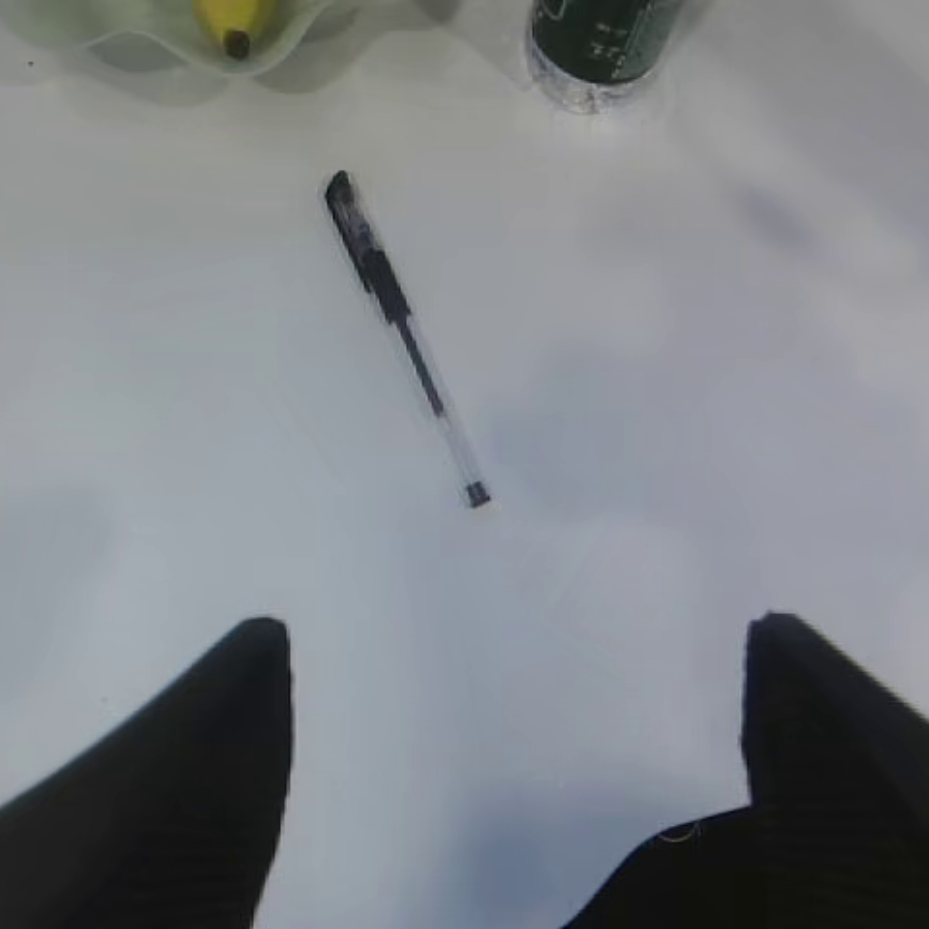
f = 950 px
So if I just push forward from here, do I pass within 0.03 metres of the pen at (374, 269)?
No.
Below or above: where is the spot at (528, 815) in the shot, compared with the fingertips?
Below.
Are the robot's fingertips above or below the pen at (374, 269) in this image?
Below.
